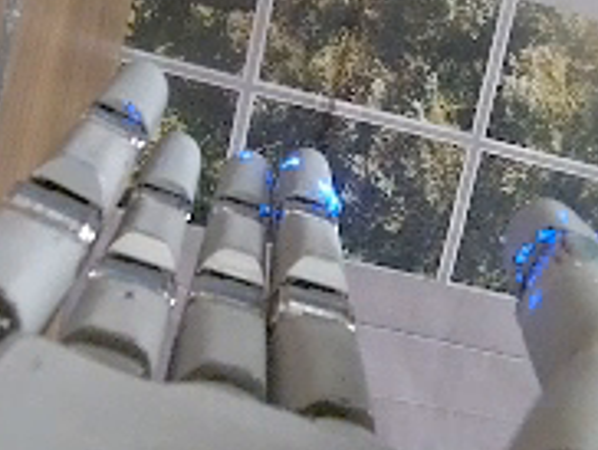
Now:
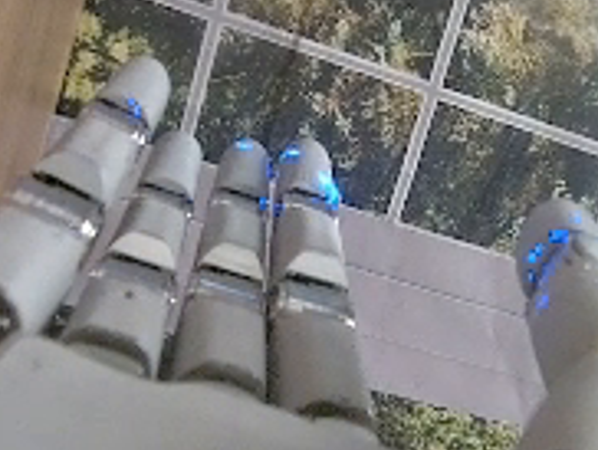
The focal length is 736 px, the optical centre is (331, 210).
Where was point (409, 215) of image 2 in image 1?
[460, 273]
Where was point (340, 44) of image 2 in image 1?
[376, 103]
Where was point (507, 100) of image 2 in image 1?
[555, 145]
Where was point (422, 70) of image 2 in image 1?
[463, 122]
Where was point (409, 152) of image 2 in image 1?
[455, 208]
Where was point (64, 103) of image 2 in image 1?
hidden
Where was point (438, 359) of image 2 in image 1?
[503, 425]
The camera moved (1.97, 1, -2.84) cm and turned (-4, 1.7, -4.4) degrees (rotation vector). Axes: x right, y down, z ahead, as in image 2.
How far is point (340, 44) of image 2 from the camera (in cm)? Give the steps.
Match in image 1: (376, 103)
Lens distortion: small, but non-square pixels can throw off triangulation
Depth by eye ≈ 62.5 cm
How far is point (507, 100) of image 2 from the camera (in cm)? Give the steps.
Match in image 1: (555, 145)
Lens distortion: small, but non-square pixels can throw off triangulation
Depth by eye ≈ 65.2 cm
